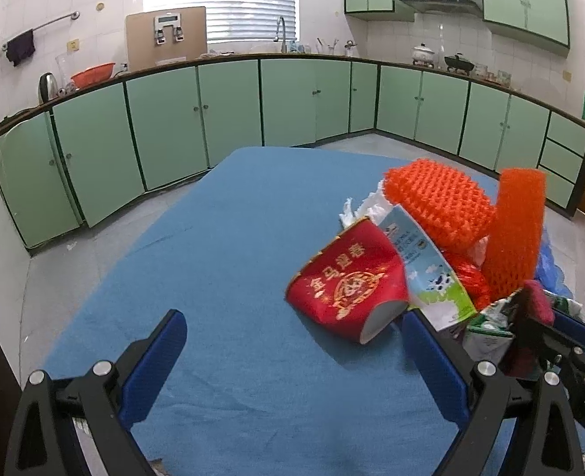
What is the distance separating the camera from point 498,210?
0.182 metres

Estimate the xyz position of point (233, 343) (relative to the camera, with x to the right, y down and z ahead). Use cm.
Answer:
(-4.6, 8.2, 19.5)

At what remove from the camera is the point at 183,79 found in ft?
3.959

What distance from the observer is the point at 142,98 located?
1.113 metres

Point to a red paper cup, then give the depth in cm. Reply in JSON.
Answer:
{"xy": [346, 285], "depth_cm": 20.7}

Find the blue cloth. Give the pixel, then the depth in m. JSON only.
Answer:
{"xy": [223, 232], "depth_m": 0.307}

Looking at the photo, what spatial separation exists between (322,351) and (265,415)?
0.216 feet

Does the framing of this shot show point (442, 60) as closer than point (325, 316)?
No

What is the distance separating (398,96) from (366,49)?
3.280 ft

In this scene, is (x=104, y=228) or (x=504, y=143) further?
(x=504, y=143)

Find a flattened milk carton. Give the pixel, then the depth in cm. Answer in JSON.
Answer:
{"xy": [430, 267], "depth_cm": 19.5}

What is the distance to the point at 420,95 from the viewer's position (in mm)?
1926

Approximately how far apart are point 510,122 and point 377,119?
1.324 metres

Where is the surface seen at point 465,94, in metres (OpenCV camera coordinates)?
(1.371, -1.153, 1.603)

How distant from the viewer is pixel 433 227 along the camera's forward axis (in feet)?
0.655

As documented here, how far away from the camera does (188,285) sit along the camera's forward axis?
0.241 meters

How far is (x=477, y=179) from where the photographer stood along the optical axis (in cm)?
42.4

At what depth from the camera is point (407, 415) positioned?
5.75 inches

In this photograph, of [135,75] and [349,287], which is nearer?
[349,287]

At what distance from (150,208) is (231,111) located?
75.4 cm
